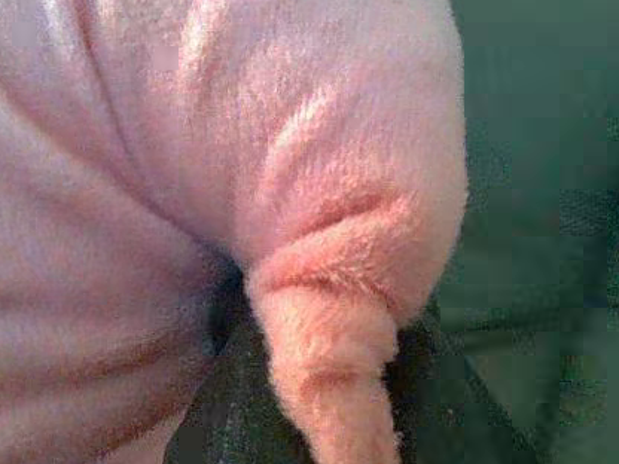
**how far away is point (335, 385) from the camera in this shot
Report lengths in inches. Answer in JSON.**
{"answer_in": 2.4}

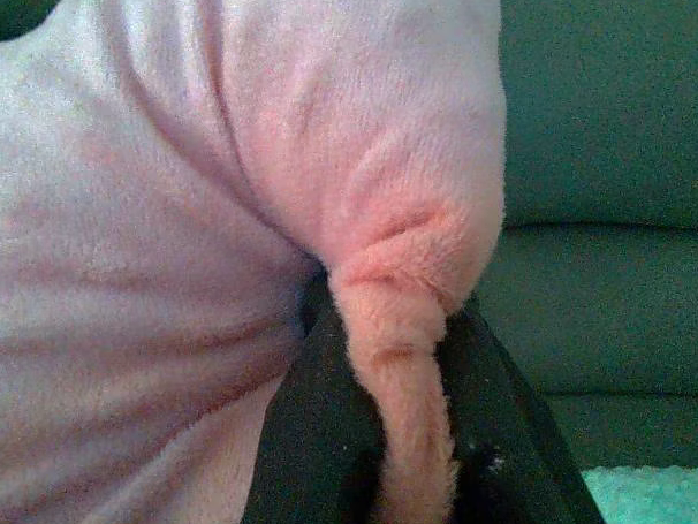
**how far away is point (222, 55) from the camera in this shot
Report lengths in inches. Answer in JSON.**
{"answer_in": 3.5}

